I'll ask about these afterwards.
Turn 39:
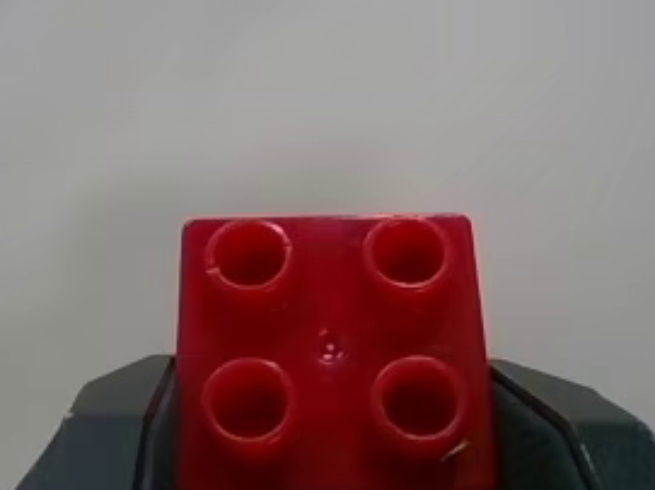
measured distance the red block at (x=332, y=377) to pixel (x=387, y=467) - 1.0 centimetres
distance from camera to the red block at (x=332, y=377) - 9.1 centimetres
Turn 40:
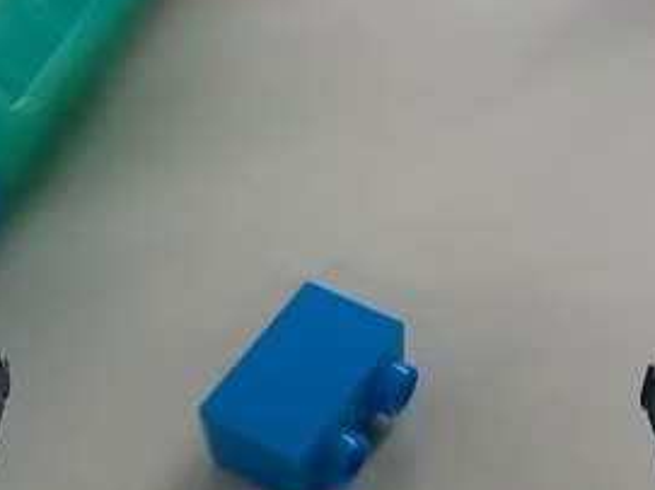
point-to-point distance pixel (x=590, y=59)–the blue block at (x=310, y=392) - 10.9 centimetres
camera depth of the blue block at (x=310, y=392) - 14.6 centimetres
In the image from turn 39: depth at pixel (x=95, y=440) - 7.7 centimetres
